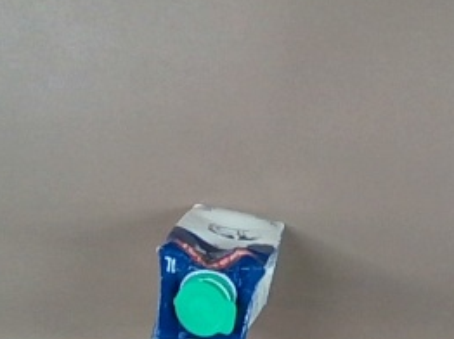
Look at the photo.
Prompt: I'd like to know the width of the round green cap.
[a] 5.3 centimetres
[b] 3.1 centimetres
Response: [b]

